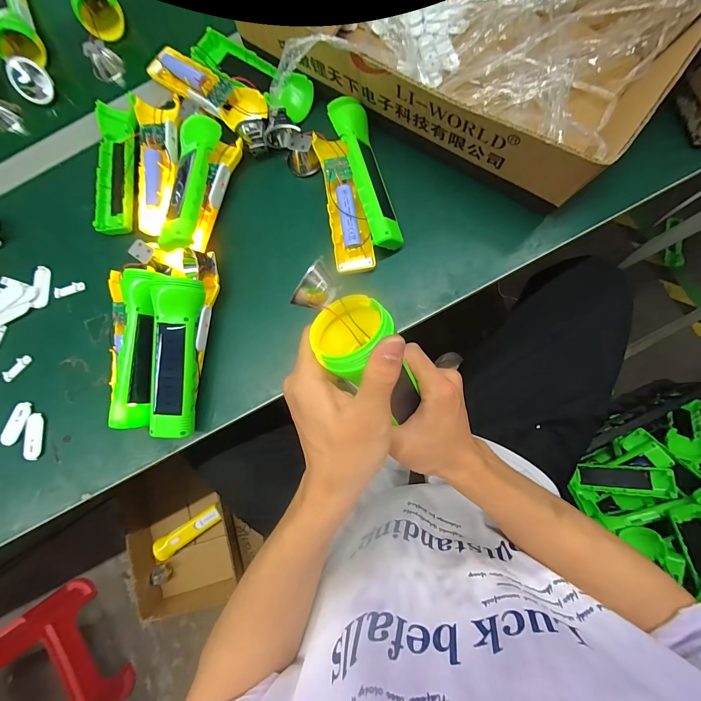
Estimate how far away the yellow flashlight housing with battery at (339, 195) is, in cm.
35.0
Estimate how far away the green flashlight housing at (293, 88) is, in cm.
38.2
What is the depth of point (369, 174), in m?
0.327
